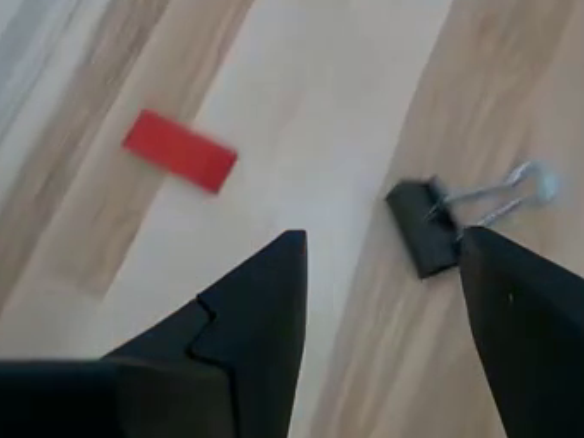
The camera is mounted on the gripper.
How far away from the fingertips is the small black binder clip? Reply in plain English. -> The gap between the jaw tips and the small black binder clip is about 94 mm.
